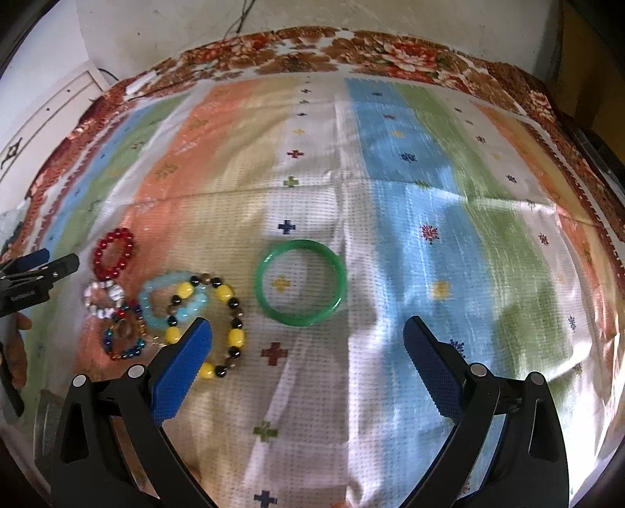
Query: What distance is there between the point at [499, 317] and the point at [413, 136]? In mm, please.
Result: About 272 millimeters.
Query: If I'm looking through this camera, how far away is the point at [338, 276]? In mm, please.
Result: The depth is 194 millimeters.
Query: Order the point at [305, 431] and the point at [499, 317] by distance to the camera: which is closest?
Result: The point at [305, 431] is nearer.
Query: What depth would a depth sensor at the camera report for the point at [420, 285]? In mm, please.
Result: 191 millimeters.
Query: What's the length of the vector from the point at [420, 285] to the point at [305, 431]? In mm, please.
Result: The distance is about 148 millimeters.
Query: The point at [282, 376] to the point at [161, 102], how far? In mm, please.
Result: Close to 703 millimeters.
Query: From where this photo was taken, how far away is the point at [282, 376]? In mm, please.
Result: The camera is 152 millimeters from the point at [282, 376].
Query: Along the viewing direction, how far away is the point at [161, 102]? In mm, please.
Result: The depth is 459 millimeters.
